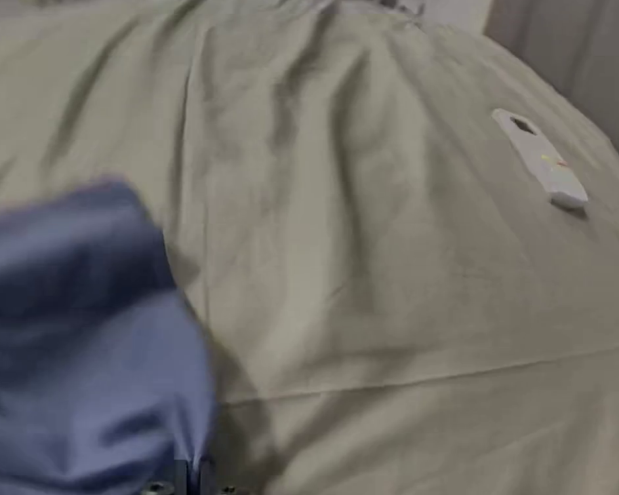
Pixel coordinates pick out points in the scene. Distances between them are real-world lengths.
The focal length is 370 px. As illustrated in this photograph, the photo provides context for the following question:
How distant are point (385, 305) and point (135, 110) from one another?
0.225 metres

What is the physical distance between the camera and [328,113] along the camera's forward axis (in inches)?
11.25

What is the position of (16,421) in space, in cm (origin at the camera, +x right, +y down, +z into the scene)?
(-10.7, 6.4, 9.7)

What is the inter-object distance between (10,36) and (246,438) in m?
0.661

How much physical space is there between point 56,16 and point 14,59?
218 mm

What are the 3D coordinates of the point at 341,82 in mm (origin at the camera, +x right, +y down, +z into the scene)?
(37, -152, 333)

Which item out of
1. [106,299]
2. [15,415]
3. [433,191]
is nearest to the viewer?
[15,415]

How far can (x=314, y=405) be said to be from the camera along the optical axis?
0.453 feet

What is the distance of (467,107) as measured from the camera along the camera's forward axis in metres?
0.365

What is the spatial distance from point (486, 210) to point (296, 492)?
0.704 feet

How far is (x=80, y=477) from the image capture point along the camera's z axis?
92mm

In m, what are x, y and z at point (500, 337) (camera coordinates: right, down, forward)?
(0.103, 0.041, 0.180)

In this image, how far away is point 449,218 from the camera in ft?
0.756

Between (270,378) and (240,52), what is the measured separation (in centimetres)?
33.3

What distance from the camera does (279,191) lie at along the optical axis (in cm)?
21.4

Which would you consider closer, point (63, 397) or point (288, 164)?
point (63, 397)

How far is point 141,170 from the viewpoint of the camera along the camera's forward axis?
207 mm

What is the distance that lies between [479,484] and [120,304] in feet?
0.565

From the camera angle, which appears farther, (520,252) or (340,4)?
(340,4)

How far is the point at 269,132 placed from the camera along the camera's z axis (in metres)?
0.253

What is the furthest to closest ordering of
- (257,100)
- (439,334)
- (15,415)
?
(257,100)
(439,334)
(15,415)

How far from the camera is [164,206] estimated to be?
0.191 meters

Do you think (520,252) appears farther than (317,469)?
Yes
